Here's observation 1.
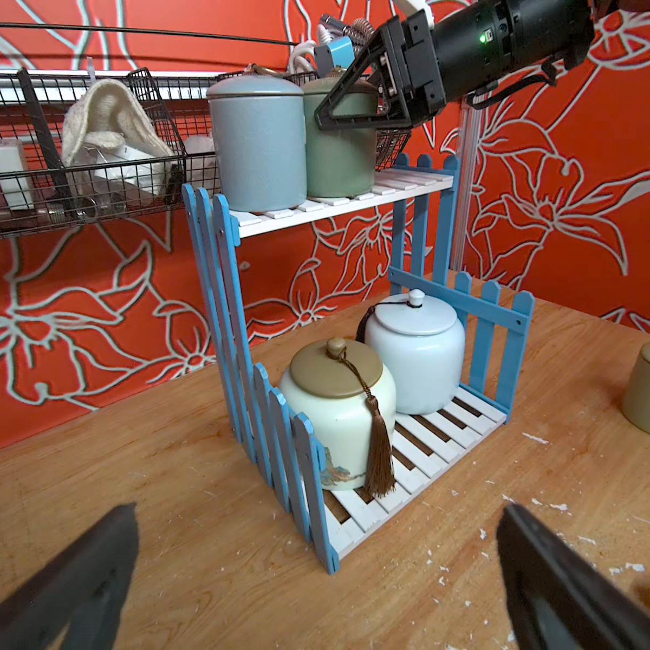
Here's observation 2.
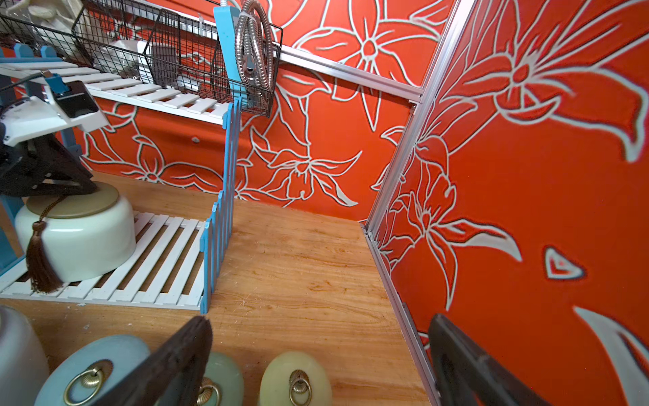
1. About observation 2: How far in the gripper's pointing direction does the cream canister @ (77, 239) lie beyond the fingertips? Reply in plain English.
Something like 20.1 cm.
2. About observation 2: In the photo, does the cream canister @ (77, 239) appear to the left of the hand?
yes
